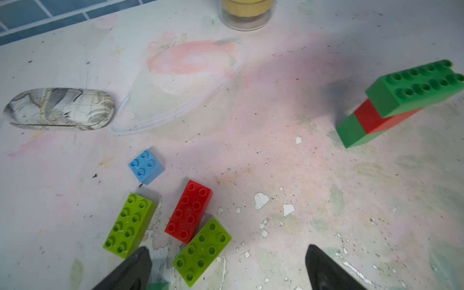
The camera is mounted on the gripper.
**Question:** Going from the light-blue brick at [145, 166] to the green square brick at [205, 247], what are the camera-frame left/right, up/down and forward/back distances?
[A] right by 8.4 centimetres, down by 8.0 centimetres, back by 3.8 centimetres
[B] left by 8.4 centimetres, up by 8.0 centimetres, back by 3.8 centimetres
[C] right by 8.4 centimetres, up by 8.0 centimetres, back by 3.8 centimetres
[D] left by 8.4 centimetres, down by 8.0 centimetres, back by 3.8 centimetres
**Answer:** [A] right by 8.4 centimetres, down by 8.0 centimetres, back by 3.8 centimetres

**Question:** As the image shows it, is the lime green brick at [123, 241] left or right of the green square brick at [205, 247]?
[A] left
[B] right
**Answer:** [A] left

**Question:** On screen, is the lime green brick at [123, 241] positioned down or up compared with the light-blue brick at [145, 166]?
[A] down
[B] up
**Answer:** [A] down

